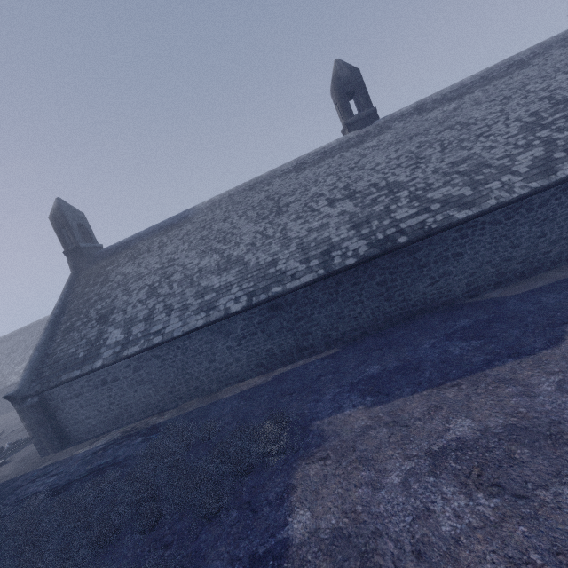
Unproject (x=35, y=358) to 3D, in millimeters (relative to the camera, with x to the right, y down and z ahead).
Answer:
(-12153, 3631, 13914)

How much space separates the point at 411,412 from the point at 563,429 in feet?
7.80

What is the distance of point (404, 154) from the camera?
13531 millimetres

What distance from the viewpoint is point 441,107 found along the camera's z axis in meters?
14.9

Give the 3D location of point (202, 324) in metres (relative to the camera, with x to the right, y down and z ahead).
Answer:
(-3.28, 1.63, 11.48)

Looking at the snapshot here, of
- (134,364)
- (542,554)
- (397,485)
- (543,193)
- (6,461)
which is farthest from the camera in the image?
(6,461)

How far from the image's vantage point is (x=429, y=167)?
12.3m

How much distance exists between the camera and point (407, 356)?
27.5 feet

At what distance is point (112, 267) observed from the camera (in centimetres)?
1669

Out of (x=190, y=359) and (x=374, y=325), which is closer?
(x=374, y=325)

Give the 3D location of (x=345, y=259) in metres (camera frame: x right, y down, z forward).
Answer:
(2.35, -0.93, 10.82)

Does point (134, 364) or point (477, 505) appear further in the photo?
point (134, 364)

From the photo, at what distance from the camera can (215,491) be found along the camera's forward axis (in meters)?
5.76

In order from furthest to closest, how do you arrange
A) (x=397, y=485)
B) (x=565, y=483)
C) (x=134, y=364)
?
(x=134, y=364), (x=397, y=485), (x=565, y=483)

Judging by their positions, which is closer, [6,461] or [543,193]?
[543,193]

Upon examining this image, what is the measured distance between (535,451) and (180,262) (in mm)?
14201

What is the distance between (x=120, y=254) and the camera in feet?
56.9

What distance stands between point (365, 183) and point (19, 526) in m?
16.5

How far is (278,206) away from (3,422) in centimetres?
3403

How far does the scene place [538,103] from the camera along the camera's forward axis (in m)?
12.2

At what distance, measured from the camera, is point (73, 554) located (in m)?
5.60

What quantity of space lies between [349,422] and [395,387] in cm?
155

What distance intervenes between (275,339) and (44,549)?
7.97m
